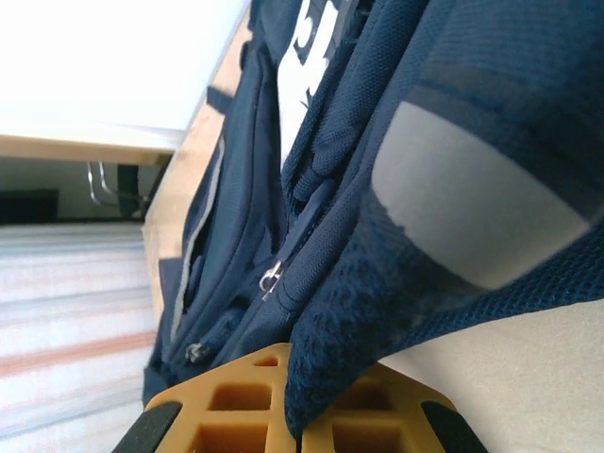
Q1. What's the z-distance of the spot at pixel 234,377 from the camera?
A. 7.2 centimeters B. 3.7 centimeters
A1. A. 7.2 centimeters

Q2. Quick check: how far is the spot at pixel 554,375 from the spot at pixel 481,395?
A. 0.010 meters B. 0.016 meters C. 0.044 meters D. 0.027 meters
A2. C. 0.044 meters

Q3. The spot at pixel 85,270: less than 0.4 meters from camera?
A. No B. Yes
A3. A. No

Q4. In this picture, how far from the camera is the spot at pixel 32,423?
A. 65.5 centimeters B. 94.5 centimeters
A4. A. 65.5 centimeters

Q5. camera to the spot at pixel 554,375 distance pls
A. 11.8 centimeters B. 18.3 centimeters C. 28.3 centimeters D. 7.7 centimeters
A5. B. 18.3 centimeters

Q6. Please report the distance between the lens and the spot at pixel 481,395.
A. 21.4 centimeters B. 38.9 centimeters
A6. A. 21.4 centimeters

